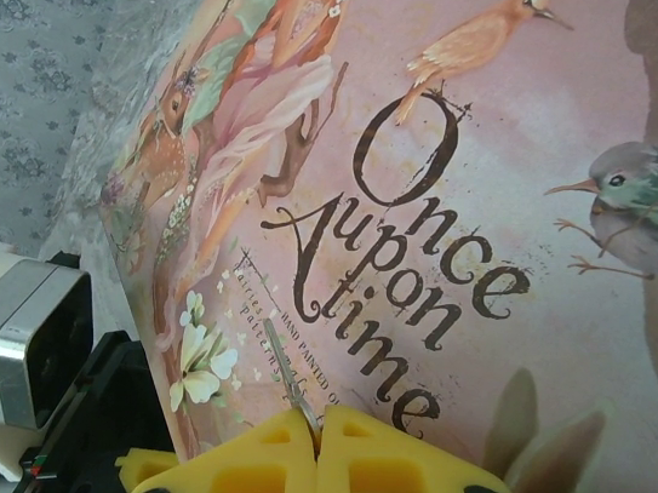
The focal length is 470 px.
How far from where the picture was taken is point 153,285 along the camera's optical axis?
0.567 ft

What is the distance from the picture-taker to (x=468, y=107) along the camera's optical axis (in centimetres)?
9.8

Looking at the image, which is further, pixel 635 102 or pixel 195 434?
pixel 195 434

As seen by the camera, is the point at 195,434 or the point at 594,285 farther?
the point at 195,434

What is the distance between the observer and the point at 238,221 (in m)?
0.143

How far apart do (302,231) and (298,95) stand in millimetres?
42

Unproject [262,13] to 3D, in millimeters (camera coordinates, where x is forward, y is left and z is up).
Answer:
(160, 23, 79)

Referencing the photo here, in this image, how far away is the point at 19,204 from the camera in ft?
1.917

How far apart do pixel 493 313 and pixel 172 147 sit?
144 mm

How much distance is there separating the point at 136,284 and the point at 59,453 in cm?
6.5

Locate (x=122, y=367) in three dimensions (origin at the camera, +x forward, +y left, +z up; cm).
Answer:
(19.7, 8.8, -5.2)

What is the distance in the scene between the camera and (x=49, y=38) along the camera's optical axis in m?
0.574

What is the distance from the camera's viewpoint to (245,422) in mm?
123

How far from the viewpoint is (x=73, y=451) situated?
16.3 cm

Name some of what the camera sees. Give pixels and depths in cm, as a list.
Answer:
- key (287,380): 11.4 cm

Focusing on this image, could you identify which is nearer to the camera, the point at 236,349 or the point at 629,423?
the point at 629,423

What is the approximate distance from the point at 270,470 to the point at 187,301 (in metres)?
0.093

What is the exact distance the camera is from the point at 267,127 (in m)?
0.143
